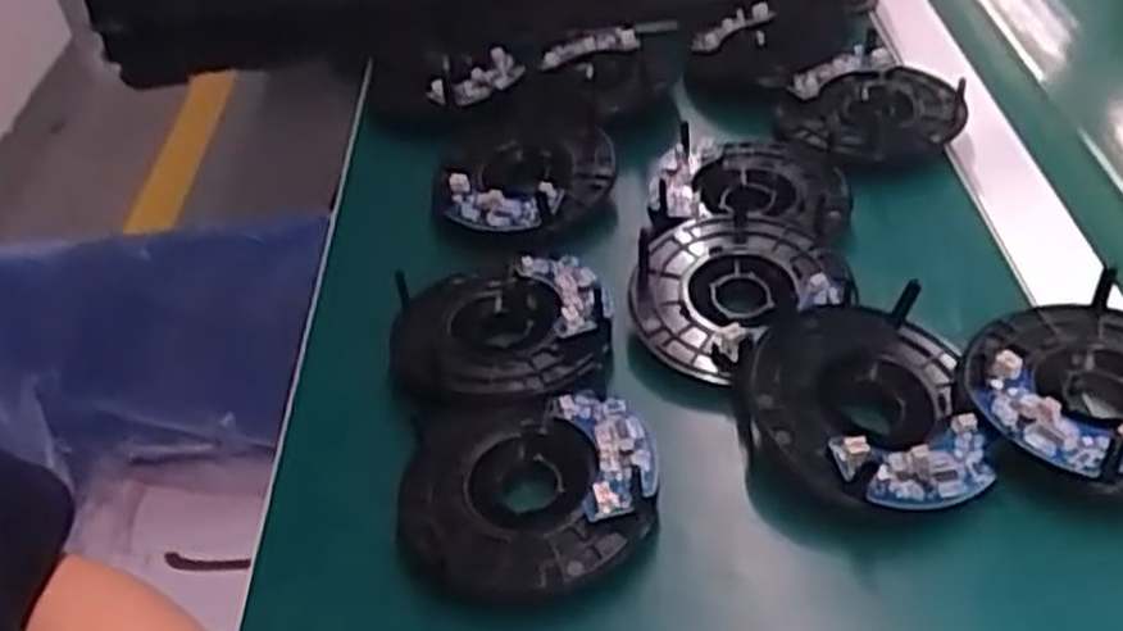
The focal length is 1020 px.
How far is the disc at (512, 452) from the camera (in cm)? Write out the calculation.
Opposite edges: (397, 496), (656, 496)
Real size ~ 10.1 cm
Apparent size = 656 - 397 = 259 px
Depth = focal length * real size / apparent size = 1020 * 10.1 / 259 = 39.8 cm
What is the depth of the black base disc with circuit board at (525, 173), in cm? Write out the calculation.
Opposite edges: (435, 178), (616, 177)
Real size ~ 9.7 cm
Apparent size = sqrt((616 - 435)**2 + (178 - 177)**2) = 181 px
Depth = focal length * real size / apparent size = 1020 * 9.7 / 181 = 54.7 cm
